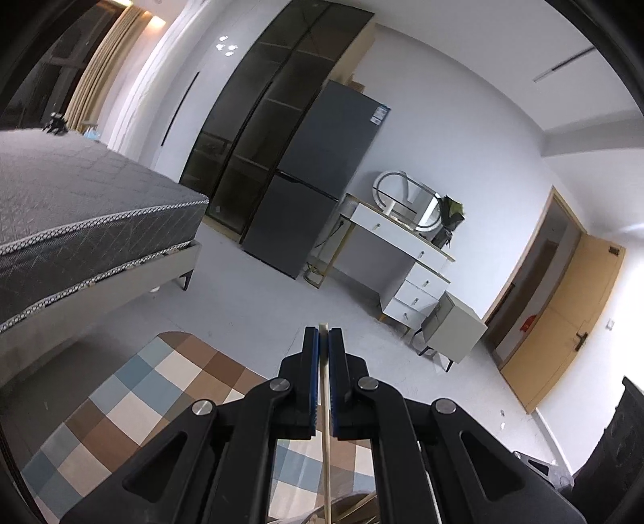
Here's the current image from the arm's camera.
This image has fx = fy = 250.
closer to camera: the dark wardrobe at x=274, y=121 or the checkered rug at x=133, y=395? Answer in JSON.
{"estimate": "checkered rug"}
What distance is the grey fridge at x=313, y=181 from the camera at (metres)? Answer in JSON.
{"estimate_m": 1.55}
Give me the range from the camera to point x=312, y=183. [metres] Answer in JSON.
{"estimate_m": 1.56}
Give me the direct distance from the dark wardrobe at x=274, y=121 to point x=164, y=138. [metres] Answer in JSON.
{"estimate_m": 1.08}
